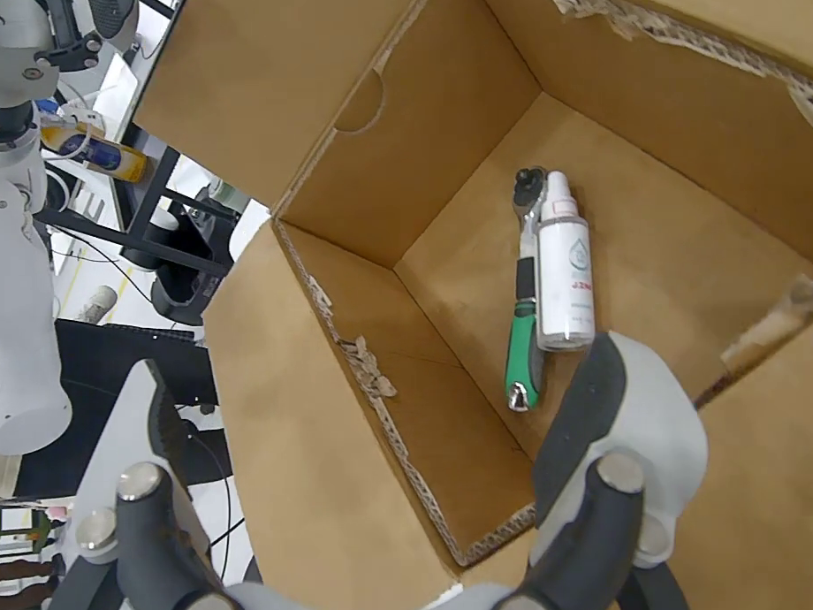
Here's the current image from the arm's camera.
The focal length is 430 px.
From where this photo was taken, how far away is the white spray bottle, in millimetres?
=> 315 millimeters
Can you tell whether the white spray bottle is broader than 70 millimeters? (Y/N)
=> N
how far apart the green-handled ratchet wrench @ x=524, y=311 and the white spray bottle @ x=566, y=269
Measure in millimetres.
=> 49 millimeters
